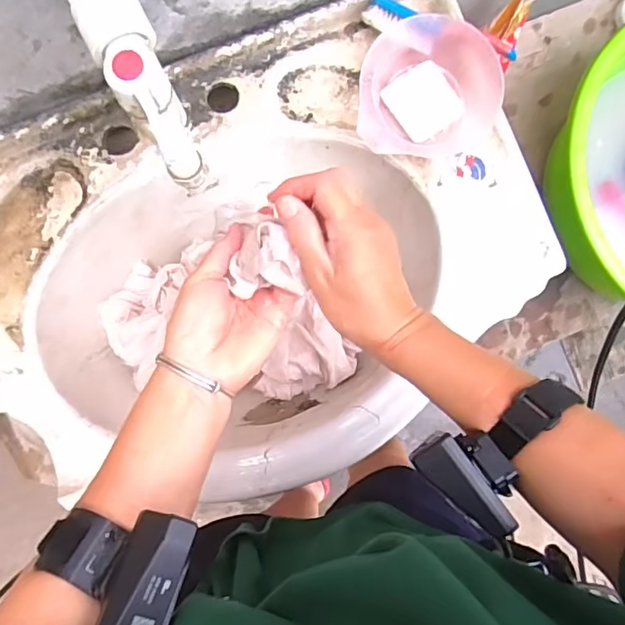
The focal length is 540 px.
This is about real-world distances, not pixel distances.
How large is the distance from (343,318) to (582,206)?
411mm

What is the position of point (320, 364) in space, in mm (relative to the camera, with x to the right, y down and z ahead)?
(8, 52, 536)

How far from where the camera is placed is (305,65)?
0.52 meters

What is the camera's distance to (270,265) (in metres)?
0.36

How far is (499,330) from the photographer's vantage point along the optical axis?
0.79 m

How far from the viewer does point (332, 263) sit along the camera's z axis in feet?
1.18

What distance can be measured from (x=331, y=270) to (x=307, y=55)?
0.28 m

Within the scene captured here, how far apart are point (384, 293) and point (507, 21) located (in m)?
0.44

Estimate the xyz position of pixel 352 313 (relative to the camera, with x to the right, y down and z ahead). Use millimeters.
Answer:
(27, 1, 366)

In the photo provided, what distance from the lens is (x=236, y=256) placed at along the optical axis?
1.316 feet

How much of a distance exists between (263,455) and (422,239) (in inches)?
10.44

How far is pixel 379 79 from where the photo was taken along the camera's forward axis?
511mm

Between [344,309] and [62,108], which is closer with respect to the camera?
[344,309]

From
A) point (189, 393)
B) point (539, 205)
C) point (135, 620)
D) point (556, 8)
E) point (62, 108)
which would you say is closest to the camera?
point (135, 620)

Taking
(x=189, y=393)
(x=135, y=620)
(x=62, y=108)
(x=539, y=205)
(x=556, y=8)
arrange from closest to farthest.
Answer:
(x=135, y=620)
(x=189, y=393)
(x=62, y=108)
(x=539, y=205)
(x=556, y=8)

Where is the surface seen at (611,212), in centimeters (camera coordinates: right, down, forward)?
(40.6, -13.5, 73.0)

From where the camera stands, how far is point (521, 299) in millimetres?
538

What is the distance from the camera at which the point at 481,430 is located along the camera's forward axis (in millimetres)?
339

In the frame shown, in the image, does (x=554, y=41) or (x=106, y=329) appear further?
(x=554, y=41)

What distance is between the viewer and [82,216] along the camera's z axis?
501 millimetres

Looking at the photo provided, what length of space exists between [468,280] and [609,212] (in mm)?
332

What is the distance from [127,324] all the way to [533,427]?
405mm

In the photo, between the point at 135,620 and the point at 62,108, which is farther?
the point at 62,108
